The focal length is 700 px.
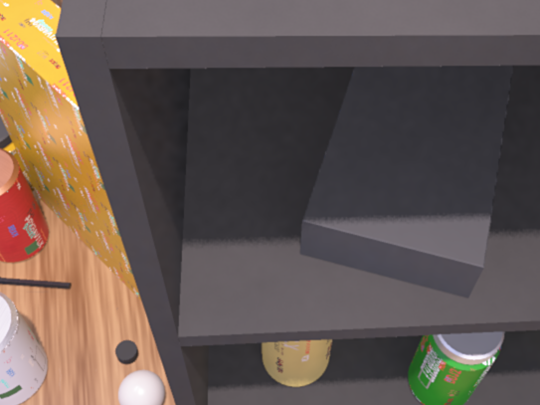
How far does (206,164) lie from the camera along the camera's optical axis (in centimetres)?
52.4

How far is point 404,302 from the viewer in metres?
0.459

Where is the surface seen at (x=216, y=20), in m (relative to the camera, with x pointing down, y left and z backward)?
(-0.064, 0.019, -0.248)

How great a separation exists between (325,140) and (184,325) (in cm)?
18.1

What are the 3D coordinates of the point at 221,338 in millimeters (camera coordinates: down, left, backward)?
(87, 31, -452)

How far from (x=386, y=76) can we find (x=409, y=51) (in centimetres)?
27.2

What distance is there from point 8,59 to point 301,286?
0.297 metres

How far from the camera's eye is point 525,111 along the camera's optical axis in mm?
555

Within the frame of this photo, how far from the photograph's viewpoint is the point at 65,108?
530 mm

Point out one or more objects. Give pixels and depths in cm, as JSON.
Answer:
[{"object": "ball", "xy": [141, 393], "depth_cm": 65.3}, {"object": "jar", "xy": [451, 367], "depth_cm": 57.9}]

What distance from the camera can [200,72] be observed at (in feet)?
1.896

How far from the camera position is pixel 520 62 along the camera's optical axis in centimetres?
25.6

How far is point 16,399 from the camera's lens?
2.222 feet

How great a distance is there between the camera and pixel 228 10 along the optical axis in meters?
0.251
